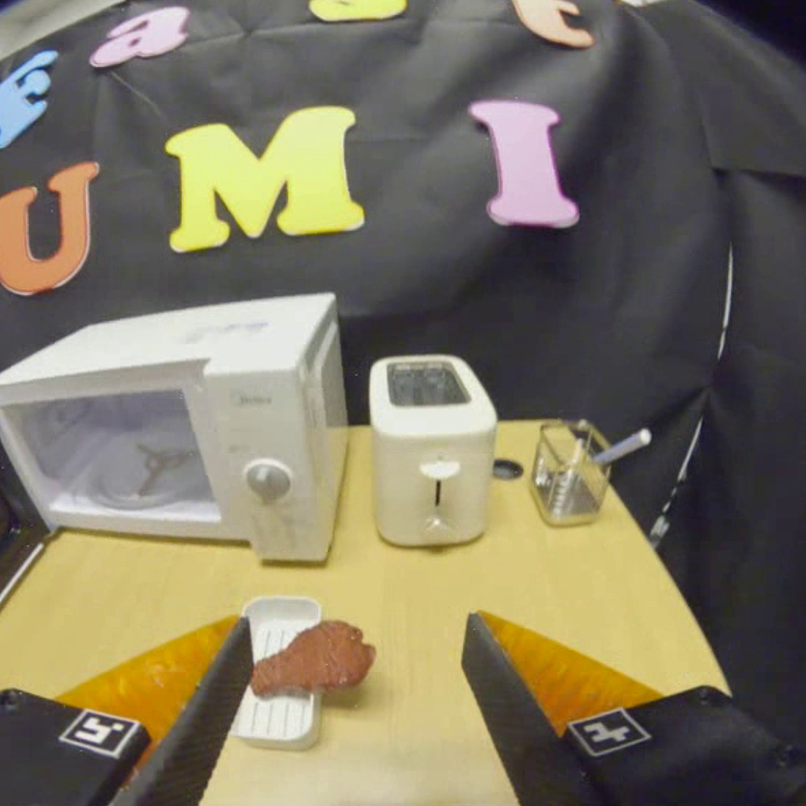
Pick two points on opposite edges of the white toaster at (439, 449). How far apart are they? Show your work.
Real size: about 12.1 cm
Opposite edges: (373, 452), (493, 447)
Size in pixels = sqrt((493 - 373)^2 + (452 - 447)^2) = 120 px
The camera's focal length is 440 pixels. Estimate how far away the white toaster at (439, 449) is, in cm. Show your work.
Distance from the camera = focal length * real size / size in pixels = 440 * 12.1 / 120 = 44.4 cm
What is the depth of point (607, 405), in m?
0.79
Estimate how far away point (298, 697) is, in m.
0.30
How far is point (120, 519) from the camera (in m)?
0.51
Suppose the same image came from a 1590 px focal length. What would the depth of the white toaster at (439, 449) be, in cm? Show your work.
Distance from the camera = focal length * real size / size in pixels = 1590 * 12.1 / 120 = 160.3 cm
